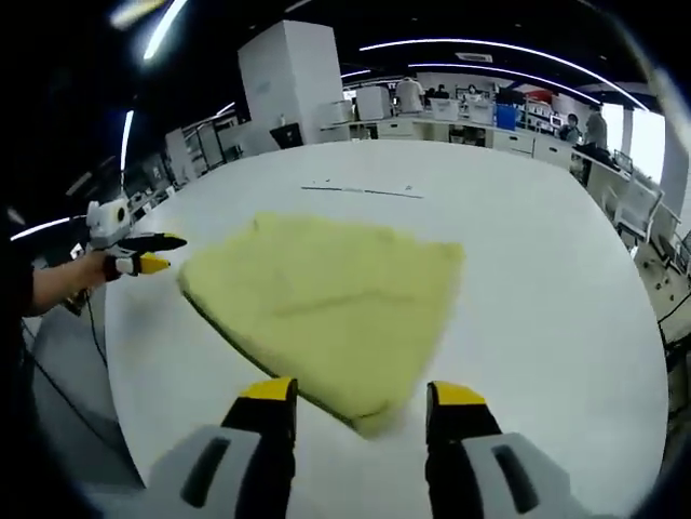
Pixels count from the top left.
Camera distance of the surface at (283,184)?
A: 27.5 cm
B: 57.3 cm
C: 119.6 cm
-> B
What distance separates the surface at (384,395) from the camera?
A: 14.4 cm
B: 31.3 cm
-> A
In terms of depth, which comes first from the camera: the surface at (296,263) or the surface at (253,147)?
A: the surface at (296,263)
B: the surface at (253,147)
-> A
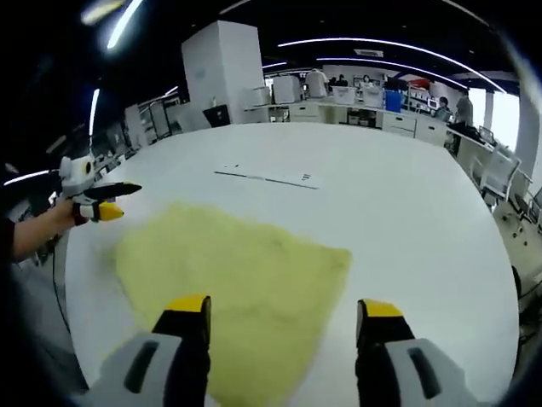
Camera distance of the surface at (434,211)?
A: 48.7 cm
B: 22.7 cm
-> B
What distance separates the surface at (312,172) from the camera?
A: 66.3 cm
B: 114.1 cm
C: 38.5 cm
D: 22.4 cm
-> C
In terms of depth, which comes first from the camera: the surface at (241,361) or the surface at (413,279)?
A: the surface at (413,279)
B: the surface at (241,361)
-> B
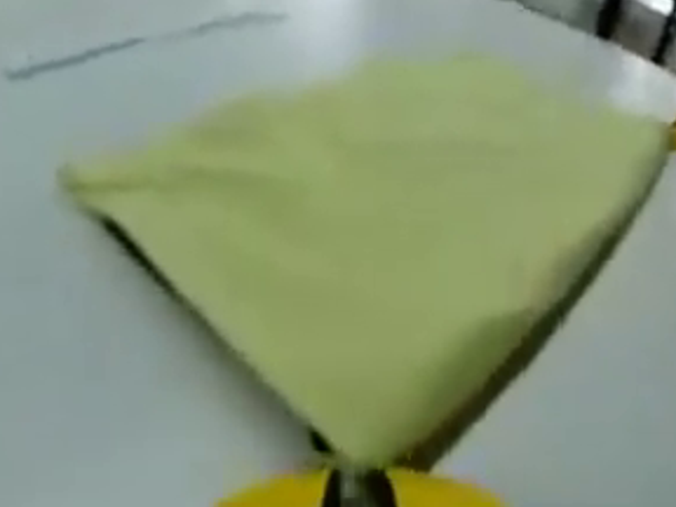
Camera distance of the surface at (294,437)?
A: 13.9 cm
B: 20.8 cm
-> A
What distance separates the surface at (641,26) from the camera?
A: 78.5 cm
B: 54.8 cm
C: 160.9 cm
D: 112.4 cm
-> C
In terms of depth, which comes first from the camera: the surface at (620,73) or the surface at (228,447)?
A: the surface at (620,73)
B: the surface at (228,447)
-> B
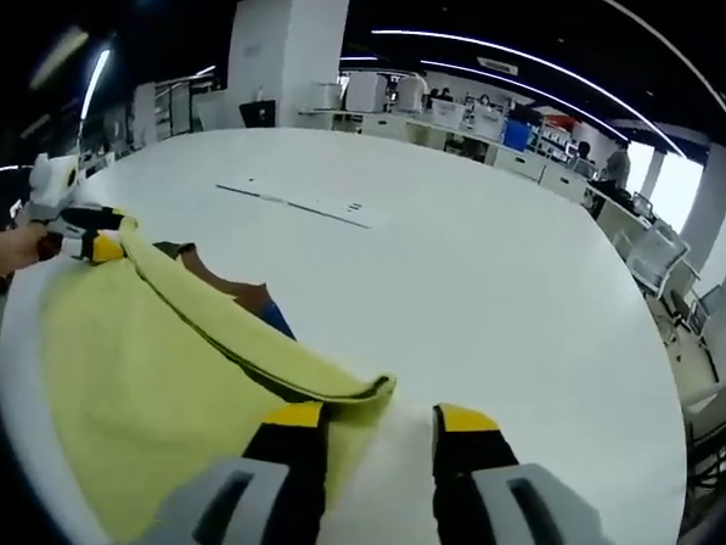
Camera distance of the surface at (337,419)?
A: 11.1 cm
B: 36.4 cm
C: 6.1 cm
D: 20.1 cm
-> A
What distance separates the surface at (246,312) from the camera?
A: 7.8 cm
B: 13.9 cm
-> B
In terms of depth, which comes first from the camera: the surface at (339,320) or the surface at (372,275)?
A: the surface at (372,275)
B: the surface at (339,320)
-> B
